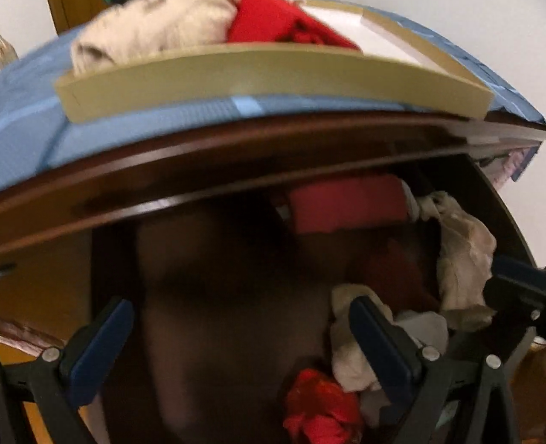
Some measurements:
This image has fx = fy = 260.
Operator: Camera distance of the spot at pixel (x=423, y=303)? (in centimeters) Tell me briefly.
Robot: It's about 22.2 cm away.
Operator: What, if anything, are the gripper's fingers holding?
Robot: The gripper does not appear to be holding anything.
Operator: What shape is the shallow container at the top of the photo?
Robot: It looks rectangular, with a low raised rim.
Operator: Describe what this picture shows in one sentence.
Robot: An open dark brown drawer holds several red, beige and grey cloth items, below a blue-covered surface with a shallow container of more fabric on it, while black gripper fingers reach in from the bottom and right edges.
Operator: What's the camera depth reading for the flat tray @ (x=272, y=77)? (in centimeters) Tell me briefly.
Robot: That's 11.8 cm.
